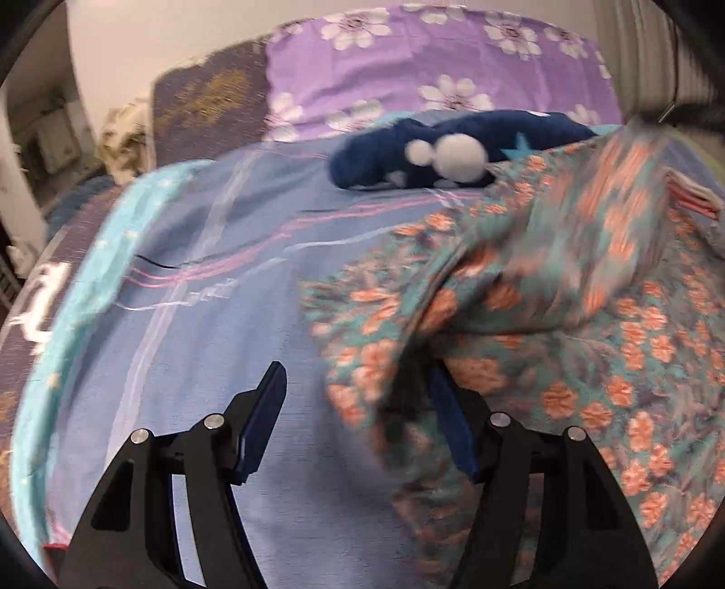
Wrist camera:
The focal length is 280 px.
**Question:** Camera-to-spot at pixel (297,283) range?
**Answer:** About 19.6 centimeters.

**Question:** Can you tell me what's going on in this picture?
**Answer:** A black two-fingered gripper is over a bed with a blue cover, where a teal and orange patterned cloth is partly lifted and blurred, with a purple fabric and a dark blue plush-looking item behind it.

**Question:** I'm trying to figure out how much farther back the spot at pixel (396,234) is than the spot at pixel (308,419). Any idea?
**Answer:** About 7.2 centimeters.

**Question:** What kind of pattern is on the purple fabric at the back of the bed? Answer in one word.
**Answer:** Floral

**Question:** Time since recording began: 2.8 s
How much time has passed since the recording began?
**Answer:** 2.8 seconds have passed since the recording began.

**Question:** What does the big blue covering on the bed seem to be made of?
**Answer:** Woven fabric

**Question:** Please report the distance between the lens and the blue bedspread located at (204,317).
**Answer:** About 22.4 centimeters.

